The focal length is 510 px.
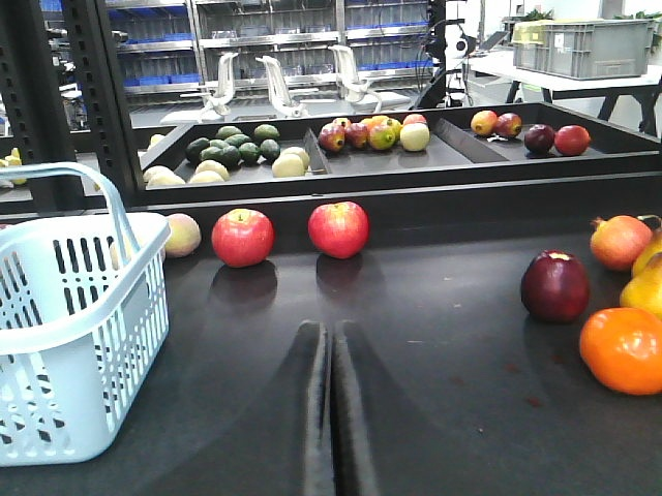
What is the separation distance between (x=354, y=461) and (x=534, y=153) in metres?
1.38

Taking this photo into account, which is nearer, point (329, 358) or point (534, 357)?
point (329, 358)

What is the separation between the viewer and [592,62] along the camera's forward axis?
2.00 metres

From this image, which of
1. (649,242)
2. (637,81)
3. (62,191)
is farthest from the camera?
(637,81)

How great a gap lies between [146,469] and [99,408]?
0.216ft

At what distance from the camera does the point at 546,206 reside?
924 millimetres

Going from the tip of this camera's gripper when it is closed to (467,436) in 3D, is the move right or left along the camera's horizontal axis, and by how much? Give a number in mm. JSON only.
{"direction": "right", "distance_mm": 123}

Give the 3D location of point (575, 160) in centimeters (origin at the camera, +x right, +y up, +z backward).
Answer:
(48.6, 14.4, -101.1)

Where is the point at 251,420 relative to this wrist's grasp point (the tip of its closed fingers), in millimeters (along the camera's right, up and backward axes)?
(-12, 2, 43)

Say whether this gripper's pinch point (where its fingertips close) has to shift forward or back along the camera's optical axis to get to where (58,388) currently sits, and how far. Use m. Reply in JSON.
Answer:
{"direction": "forward", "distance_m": 0.292}

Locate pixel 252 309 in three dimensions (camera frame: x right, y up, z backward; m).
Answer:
(-0.102, -0.103, -0.691)

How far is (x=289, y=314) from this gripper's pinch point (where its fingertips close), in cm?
56.1

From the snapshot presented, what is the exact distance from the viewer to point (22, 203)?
100.7 cm

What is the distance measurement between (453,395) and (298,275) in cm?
33.3

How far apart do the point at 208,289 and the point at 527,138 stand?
36.92 inches

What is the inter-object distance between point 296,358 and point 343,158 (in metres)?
1.32

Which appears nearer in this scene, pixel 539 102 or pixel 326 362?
pixel 326 362

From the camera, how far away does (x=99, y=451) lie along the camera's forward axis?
0.45 m

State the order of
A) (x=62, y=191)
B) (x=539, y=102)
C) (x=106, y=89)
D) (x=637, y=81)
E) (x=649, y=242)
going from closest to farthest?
1. (x=649, y=242)
2. (x=106, y=89)
3. (x=62, y=191)
4. (x=539, y=102)
5. (x=637, y=81)

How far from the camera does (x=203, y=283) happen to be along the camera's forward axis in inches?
30.54

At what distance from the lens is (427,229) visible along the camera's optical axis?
91.3cm

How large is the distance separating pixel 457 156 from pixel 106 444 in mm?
1113

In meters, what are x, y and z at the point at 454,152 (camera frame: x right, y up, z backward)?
(0.345, 0.222, -1.398)

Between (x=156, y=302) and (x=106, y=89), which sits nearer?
(x=156, y=302)

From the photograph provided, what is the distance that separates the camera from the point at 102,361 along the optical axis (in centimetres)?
44.5

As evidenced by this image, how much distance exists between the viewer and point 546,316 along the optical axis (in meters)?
0.60

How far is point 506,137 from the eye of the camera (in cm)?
147.2
